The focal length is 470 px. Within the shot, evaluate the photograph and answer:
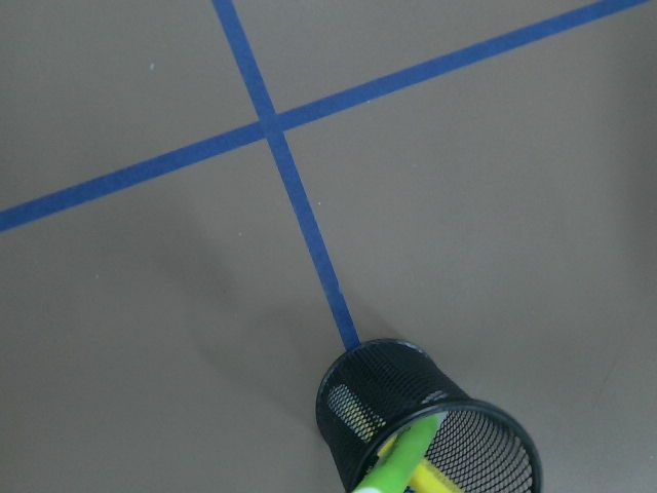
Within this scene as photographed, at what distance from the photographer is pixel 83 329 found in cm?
25.8

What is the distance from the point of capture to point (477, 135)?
287 millimetres

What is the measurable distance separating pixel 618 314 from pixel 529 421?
0.311 ft

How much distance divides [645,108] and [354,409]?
0.266 m

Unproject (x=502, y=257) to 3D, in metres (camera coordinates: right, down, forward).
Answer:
(0.110, 0.008, 0.300)

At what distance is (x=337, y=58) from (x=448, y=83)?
0.223ft

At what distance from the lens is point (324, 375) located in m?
0.286

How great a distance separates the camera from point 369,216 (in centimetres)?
28.1

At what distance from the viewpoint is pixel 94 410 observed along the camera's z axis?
26.4 centimetres

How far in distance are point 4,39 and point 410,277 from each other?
0.251 meters

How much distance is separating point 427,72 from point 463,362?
18.0 cm

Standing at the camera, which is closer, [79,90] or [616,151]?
[79,90]

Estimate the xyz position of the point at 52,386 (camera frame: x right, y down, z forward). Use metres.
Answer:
(-0.151, 0.078, 0.259)

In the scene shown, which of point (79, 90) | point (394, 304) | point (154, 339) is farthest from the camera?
point (394, 304)

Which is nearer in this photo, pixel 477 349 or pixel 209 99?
pixel 209 99

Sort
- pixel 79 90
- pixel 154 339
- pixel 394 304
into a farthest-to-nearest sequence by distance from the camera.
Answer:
1. pixel 394 304
2. pixel 154 339
3. pixel 79 90

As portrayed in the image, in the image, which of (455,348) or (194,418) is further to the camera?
(455,348)

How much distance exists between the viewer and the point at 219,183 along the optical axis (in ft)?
0.861

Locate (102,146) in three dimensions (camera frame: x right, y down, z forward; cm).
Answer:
(-11.9, -5.2, 24.9)

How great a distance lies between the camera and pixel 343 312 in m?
0.285

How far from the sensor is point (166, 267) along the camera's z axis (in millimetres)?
263

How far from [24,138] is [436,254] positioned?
236 millimetres

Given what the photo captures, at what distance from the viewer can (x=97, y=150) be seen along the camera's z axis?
0.249 meters
